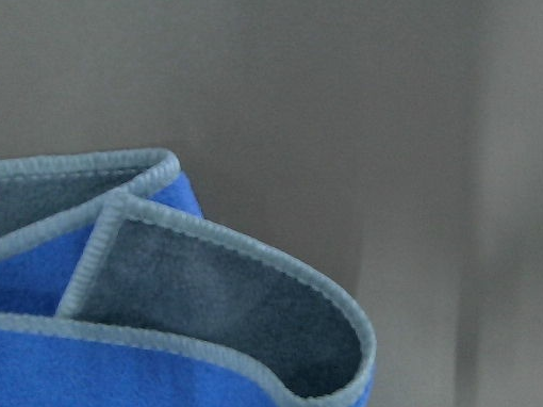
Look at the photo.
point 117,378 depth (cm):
15.4
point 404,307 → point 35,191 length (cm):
12.6
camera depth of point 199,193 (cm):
16.1
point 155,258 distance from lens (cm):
14.3
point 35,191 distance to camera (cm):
15.5
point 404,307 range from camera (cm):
16.9
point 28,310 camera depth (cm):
15.5
